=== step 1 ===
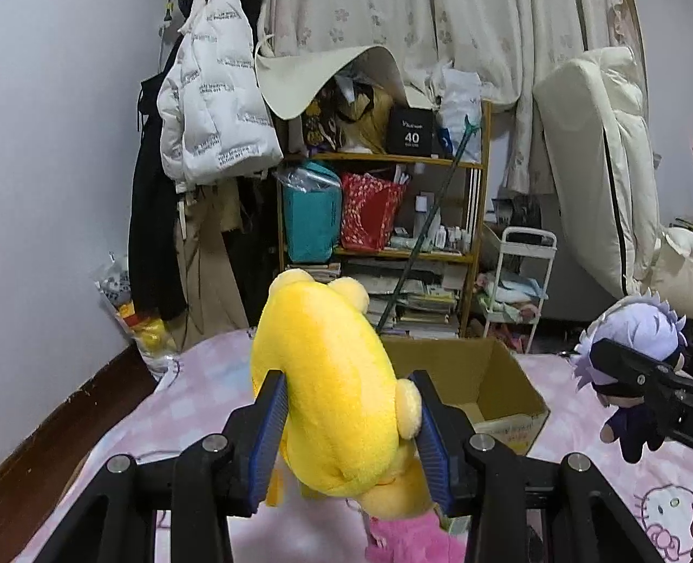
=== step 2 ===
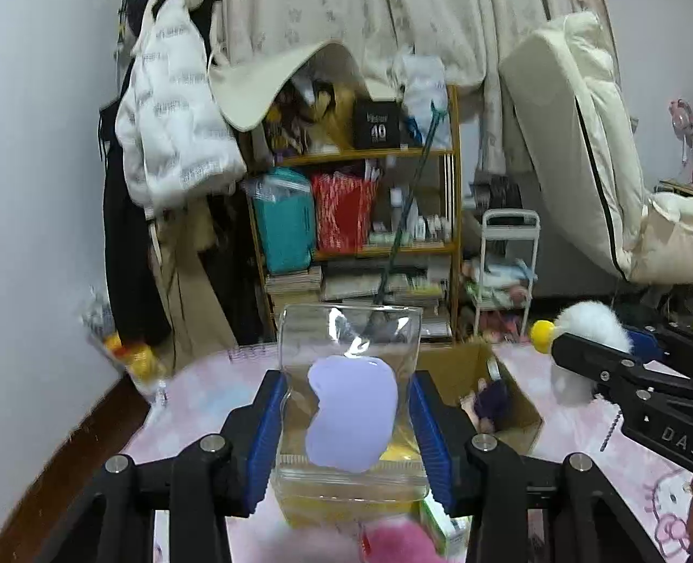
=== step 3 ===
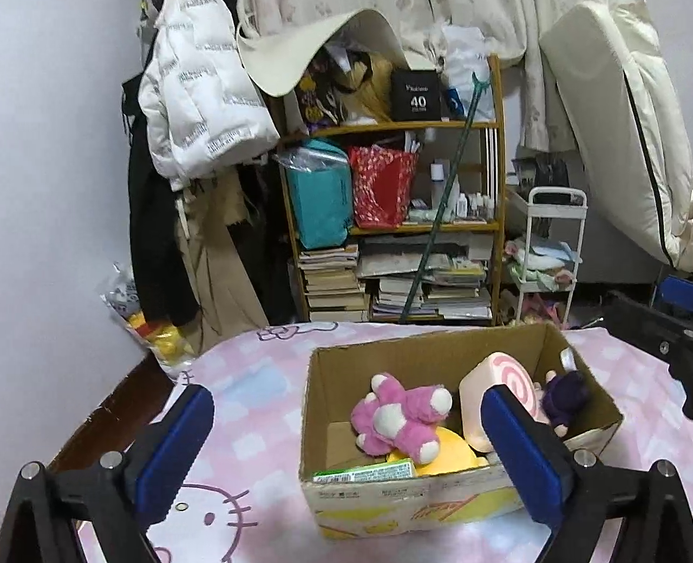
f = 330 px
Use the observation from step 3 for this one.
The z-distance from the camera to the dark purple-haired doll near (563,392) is 23.2cm.
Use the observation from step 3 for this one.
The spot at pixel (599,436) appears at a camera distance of 17.4cm.
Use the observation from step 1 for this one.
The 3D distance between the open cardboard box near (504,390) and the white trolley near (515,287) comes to 78.0cm.
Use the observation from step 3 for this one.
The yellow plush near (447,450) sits 24.8cm from the camera.
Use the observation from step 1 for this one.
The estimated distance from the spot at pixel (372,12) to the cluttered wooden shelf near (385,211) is 89.9cm.
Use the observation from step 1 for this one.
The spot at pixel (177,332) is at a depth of 107.1cm.
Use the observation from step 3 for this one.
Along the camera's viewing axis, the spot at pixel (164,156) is 75.4cm out.
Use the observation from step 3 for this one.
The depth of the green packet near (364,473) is 20.1cm.
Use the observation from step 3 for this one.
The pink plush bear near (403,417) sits 25.7cm from the camera.
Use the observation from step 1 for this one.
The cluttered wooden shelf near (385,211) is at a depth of 108.7cm.
